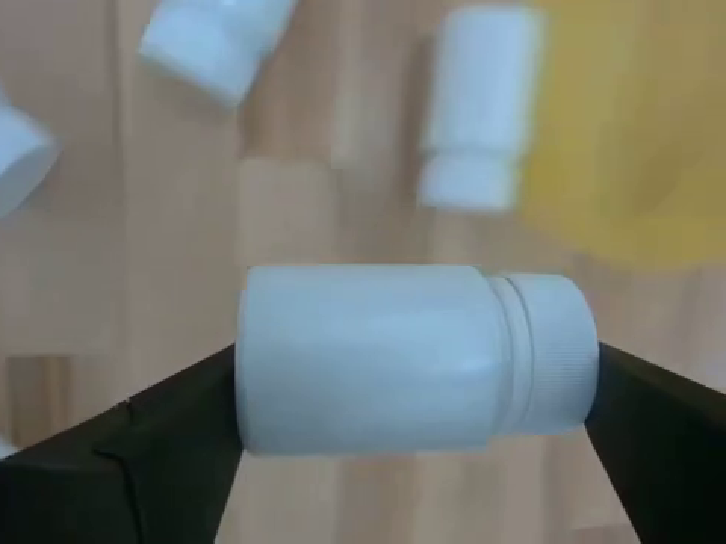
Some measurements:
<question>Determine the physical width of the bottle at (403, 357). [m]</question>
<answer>approx. 0.036 meters</answer>
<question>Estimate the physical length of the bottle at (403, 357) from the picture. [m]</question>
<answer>approx. 0.068 meters</answer>
